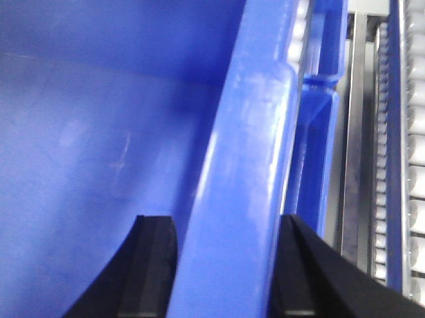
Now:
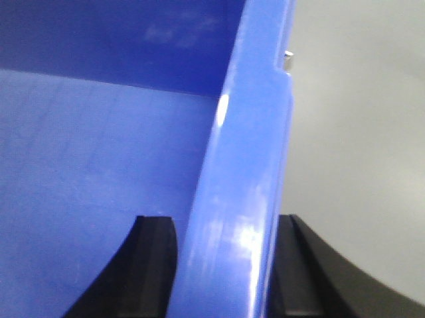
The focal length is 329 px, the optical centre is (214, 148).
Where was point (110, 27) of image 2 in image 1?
out of view
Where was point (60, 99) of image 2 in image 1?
out of view
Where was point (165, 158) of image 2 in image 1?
[178, 33]
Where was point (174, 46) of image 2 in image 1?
out of view
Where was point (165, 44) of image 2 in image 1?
out of view
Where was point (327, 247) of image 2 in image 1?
on the gripper
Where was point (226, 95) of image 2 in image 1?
moved
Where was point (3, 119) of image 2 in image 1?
out of view
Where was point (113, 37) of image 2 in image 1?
out of view
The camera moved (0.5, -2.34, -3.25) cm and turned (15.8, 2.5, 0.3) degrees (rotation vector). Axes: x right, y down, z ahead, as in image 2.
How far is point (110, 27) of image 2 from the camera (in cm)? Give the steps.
Same point in image 1: out of view, so can't triangulate
Depth ≈ 23.7 cm
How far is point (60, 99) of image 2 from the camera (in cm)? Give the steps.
Same point in image 1: out of view, so can't triangulate
Depth ≈ 31.0 cm
